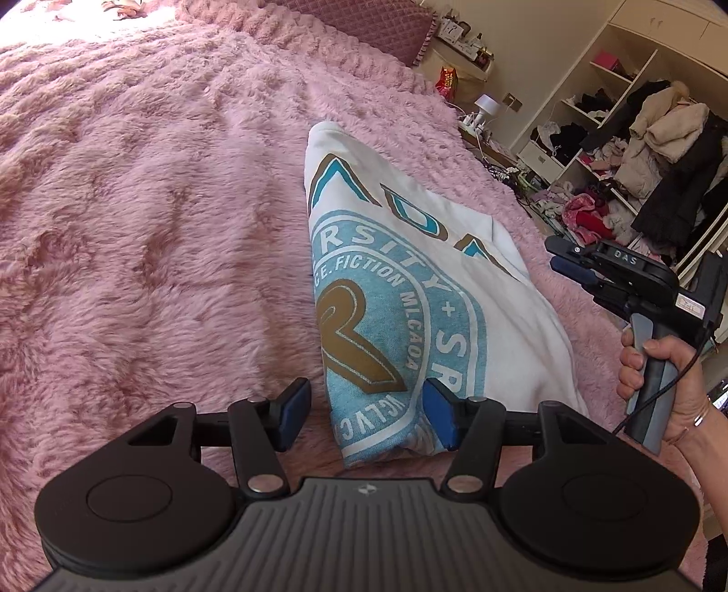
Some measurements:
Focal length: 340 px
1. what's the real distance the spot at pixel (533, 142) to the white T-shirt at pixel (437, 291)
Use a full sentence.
The straight-line distance between the spot at pixel (533, 142) and the white T-shirt at pixel (437, 291) is 275.0cm.
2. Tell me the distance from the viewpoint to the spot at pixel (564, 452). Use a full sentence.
From the viewpoint of this photo, the spot at pixel (564, 452) is 6.0cm away.
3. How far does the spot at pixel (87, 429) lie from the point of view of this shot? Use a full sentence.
The z-distance from the camera to the spot at pixel (87, 429) is 9.1cm.
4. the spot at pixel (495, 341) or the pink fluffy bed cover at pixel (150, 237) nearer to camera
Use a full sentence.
Of the spot at pixel (495, 341) and the pink fluffy bed cover at pixel (150, 237), the shallower in depth is the pink fluffy bed cover at pixel (150, 237).
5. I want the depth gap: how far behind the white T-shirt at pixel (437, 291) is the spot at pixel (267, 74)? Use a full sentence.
The additional distance from the camera to the spot at pixel (267, 74), beyond the white T-shirt at pixel (437, 291), is 36.2cm.
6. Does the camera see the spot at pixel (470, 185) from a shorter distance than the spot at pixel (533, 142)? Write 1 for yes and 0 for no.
1
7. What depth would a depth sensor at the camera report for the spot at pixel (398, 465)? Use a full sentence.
The spot at pixel (398, 465) lies at roughly 15.6cm from the camera.
